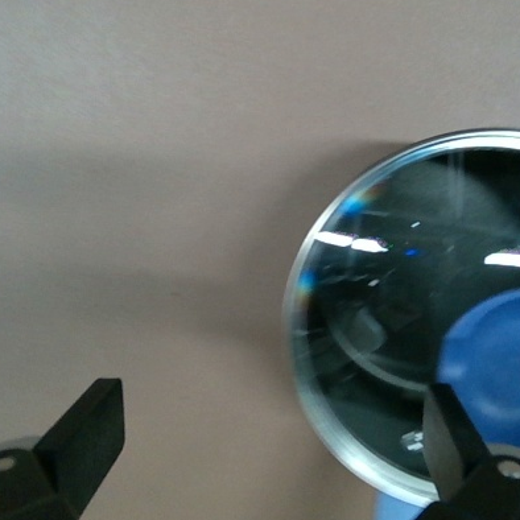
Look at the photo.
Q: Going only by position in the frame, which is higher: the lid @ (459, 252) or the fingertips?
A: The lid @ (459, 252).
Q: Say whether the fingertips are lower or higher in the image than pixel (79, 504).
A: Higher.
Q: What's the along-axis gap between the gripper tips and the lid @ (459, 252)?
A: 6.4 centimeters.
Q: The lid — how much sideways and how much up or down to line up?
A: Right 7.8 centimeters, up 4.2 centimeters.
